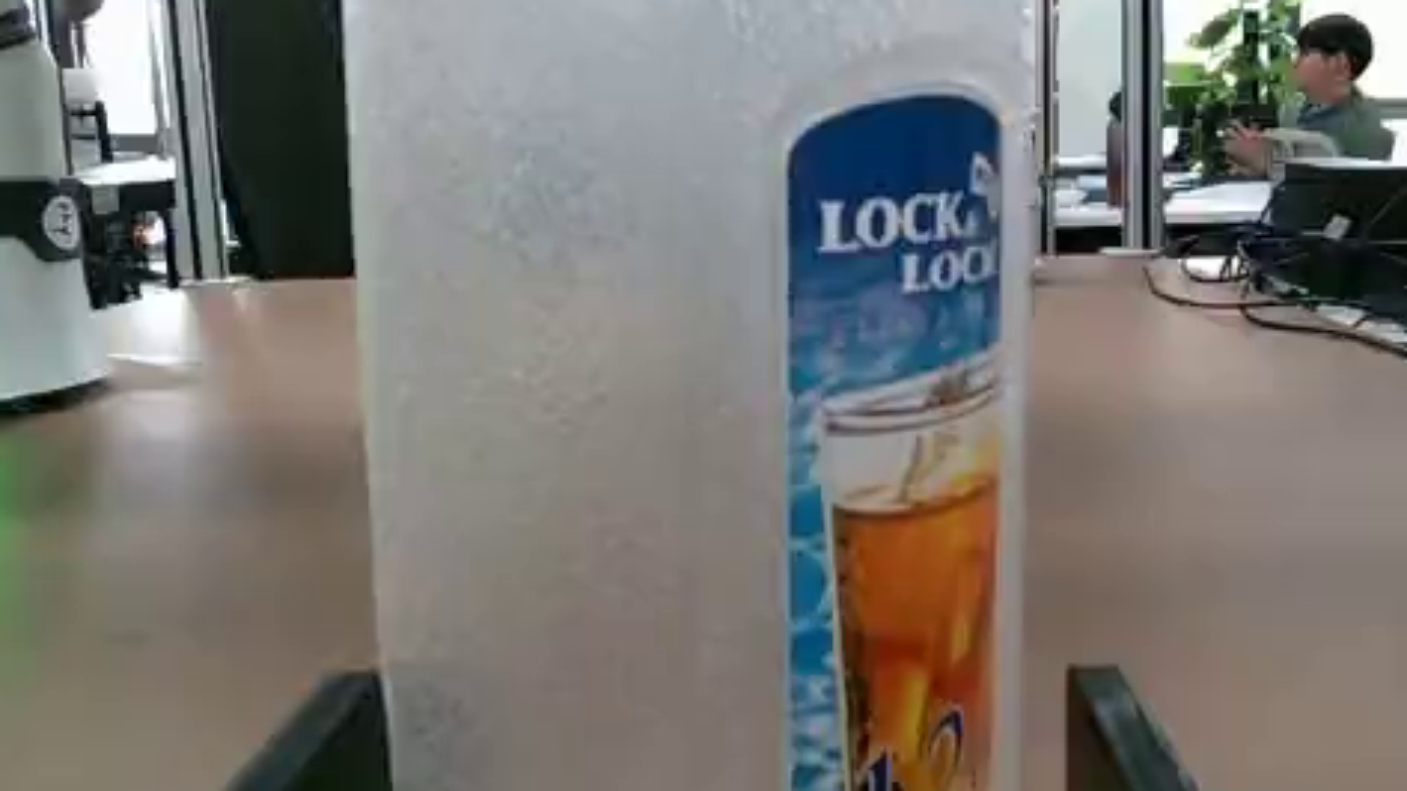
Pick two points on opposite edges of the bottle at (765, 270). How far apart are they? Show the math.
Real size: about 8.1 cm
Opposite edges: (358, 270), (1030, 270)
Size in pixels = 1030 - 358 = 672 px
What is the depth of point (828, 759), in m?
0.129
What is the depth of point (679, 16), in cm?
11.5
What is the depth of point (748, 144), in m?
0.117
